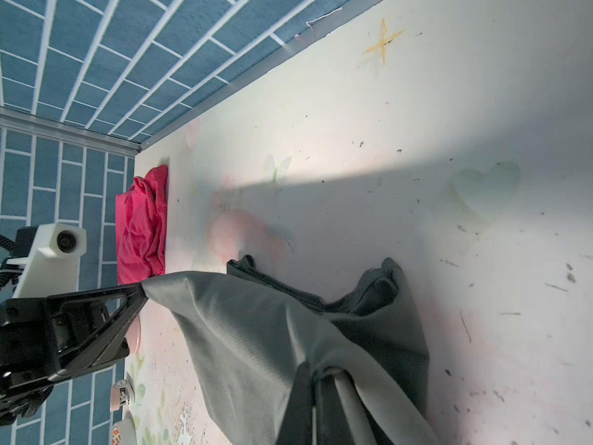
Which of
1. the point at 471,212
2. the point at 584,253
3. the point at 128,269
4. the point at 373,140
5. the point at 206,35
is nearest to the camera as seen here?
the point at 584,253

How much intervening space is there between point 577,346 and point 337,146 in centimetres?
19.7

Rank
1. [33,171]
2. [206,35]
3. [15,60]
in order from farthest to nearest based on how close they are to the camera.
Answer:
[33,171] → [15,60] → [206,35]

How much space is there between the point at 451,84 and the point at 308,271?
177 millimetres

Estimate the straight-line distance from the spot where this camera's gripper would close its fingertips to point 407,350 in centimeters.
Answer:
10.4

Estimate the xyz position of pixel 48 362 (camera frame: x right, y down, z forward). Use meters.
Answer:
(-0.191, 0.101, 0.201)

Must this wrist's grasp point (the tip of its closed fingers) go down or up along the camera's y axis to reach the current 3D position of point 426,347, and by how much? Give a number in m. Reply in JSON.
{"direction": "down", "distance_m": 0.026}

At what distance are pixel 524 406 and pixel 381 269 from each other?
10.5cm

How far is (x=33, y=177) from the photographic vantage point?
563 mm

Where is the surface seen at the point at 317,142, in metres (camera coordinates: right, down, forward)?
(0.022, -0.071, 0.245)

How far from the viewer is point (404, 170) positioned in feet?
0.604

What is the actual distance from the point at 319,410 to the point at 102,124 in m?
0.712

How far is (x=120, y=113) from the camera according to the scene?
528 millimetres

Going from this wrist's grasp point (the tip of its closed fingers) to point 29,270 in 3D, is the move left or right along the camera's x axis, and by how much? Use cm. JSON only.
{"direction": "left", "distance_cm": 23.5}

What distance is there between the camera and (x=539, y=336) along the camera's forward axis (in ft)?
0.412

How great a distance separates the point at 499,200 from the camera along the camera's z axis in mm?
143

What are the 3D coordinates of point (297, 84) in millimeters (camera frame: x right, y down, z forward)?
(2, -136, 271)

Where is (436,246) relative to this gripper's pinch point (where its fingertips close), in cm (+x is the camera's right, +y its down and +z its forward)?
(9.1, -3.9, 7.2)

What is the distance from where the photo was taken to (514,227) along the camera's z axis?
0.137 meters

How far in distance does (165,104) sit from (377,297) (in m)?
0.493

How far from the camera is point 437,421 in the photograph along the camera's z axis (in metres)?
0.155

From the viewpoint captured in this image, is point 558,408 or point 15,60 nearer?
point 558,408

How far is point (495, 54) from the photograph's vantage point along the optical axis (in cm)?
15.1

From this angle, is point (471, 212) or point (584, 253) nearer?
point (584, 253)

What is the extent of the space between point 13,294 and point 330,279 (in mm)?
265

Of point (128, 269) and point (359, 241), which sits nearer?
point (359, 241)

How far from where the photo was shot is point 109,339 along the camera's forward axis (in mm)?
215
